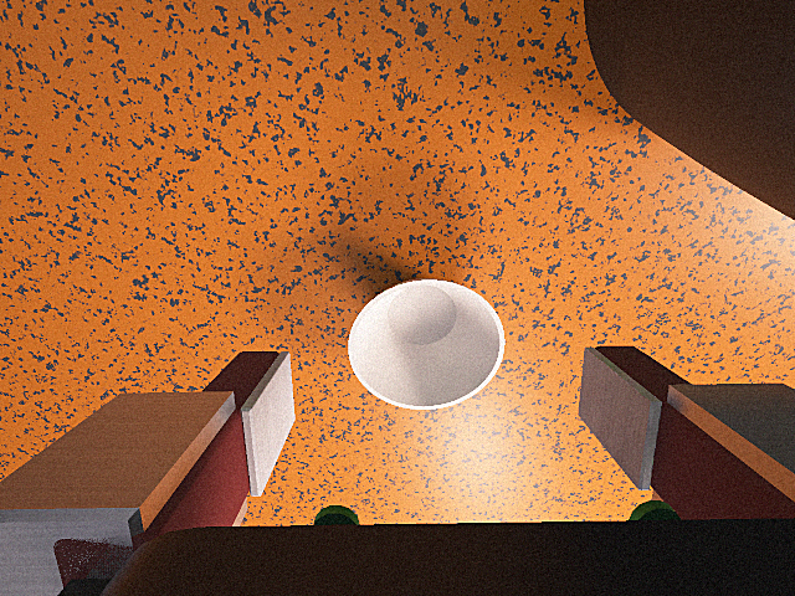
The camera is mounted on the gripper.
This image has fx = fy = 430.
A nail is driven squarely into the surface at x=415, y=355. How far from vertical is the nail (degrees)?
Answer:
60°.
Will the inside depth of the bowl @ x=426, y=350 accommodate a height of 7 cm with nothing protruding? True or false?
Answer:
False.
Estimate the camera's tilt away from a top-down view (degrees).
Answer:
28°.
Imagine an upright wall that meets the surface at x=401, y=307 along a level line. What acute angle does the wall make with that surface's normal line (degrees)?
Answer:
0°.
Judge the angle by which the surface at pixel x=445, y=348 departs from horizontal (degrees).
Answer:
60°.
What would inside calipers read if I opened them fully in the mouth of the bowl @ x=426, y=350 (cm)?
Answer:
8 cm.
